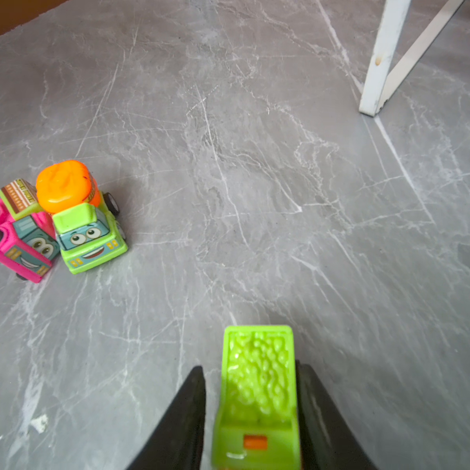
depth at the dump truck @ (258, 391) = 8.5cm
